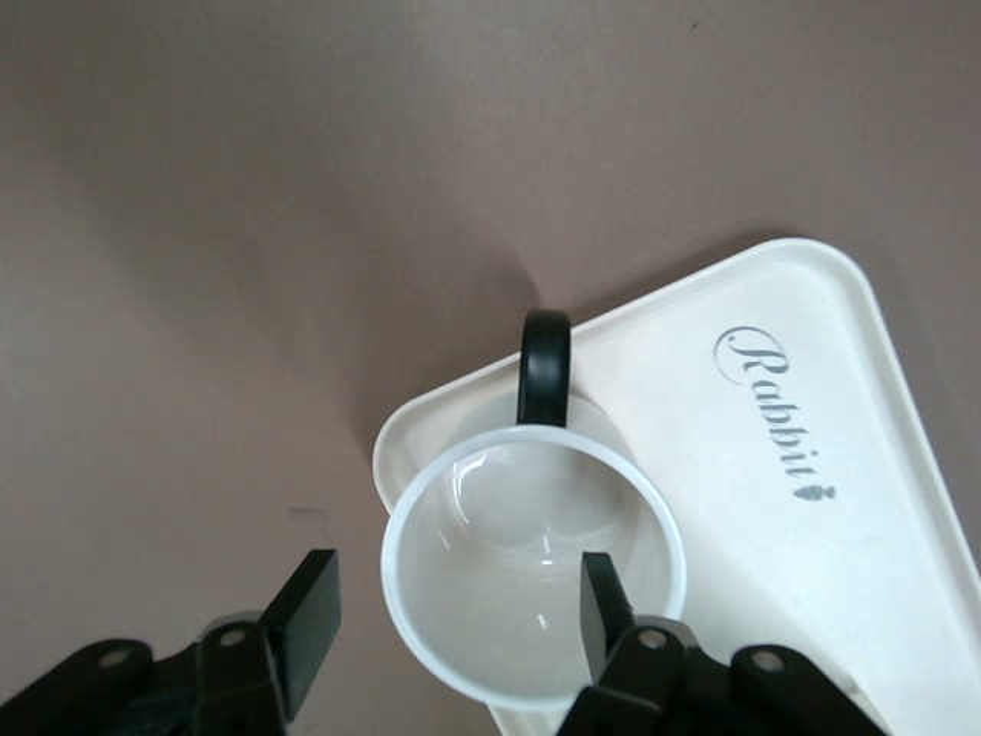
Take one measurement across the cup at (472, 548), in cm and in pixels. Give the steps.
Actual size ≈ 8.9 cm
Endpoints: (384, 596), (635, 463)
Size in pixels = √((635 - 384)² + (596 - 463)²) = 284 px
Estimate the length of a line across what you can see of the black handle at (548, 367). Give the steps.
Actual size ≈ 1.6 cm
Endpoints: (520, 365), (569, 369)
Size in pixels = √((569 - 520)² + (369 - 365)²) = 49 px
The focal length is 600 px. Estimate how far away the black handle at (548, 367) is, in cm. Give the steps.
Depth = focal length · actual size / size in pixels = 600 · 1.6 / 49 = 19.6 cm
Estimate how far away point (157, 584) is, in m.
0.295
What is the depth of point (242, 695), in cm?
9.0
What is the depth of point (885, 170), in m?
0.235
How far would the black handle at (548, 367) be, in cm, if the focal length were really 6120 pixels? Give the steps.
Depth = focal length · actual size / size in pixels = 6120 · 1.6 / 49 = 199.8 cm
